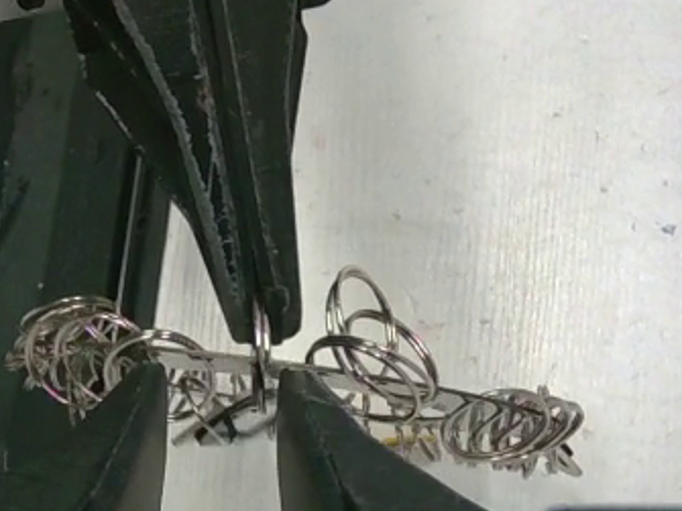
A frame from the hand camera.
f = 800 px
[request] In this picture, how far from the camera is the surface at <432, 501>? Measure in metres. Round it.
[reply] 0.09 metres
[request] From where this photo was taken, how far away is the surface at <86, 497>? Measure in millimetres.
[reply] 81 millimetres
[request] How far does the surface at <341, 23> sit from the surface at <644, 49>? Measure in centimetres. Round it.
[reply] 14 centimetres
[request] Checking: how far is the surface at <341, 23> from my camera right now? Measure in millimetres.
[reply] 395 millimetres
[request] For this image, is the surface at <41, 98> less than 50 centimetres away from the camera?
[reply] Yes
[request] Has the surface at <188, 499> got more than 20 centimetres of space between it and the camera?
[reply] Yes
